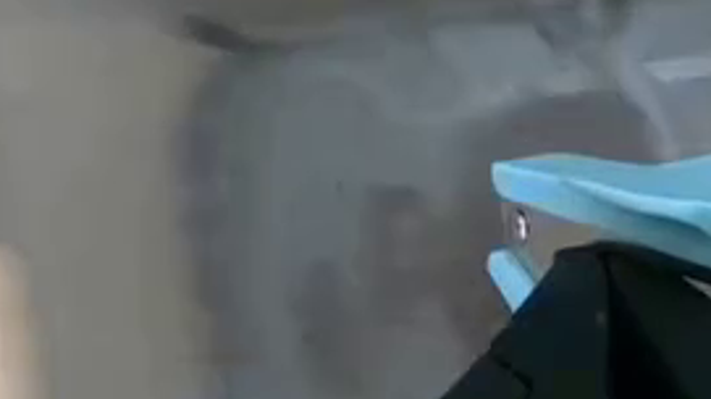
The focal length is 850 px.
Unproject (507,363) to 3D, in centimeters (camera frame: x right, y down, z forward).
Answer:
(1.3, 1.4, 7.2)

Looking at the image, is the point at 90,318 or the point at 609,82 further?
the point at 90,318

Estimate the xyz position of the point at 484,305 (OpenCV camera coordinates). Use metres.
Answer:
(0.028, 0.022, 0.180)

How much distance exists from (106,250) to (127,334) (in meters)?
0.019

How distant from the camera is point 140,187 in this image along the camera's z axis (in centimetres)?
19.4

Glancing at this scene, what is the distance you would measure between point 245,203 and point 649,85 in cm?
9.0

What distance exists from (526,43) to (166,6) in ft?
0.255

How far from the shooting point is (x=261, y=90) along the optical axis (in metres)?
0.188

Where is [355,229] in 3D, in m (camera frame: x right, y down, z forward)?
(0.001, 0.006, 0.185)

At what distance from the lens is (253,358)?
0.626 feet

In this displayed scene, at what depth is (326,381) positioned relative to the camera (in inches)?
7.39

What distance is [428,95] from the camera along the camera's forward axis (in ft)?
0.592

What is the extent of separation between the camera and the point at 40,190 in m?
0.199

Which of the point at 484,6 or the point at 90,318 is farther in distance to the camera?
the point at 90,318

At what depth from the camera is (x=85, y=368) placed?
7.83 inches

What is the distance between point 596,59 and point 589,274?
0.301 feet

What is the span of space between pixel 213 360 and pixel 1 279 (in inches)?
1.95

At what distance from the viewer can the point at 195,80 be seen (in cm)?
19.0

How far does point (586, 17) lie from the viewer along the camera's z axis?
0.172 metres
